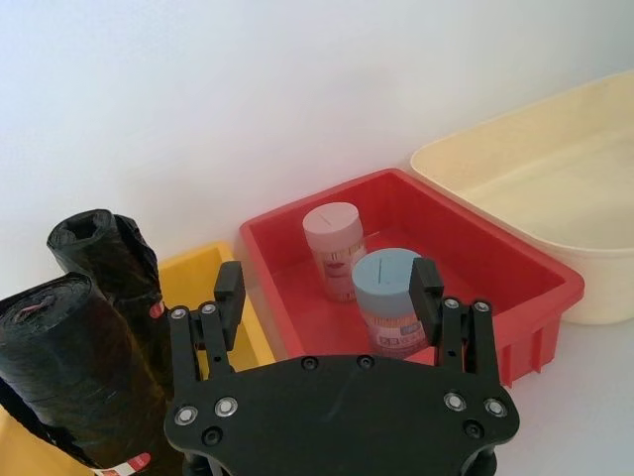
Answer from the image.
**Question:** Give the pixel coordinates of the slimmer black roll.
**Answer:** 112,262

**Question:** Locate a yellow bin and estimate the distance from the camera (mm).
**Answer:** 203,273, 379 mm

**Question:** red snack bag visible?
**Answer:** No.

**Question:** Camera-to-garbage bag located at 59,381 range? In mm, please. No need to be exact. Tell me briefly.
**Answer:** Depth: 161 mm.

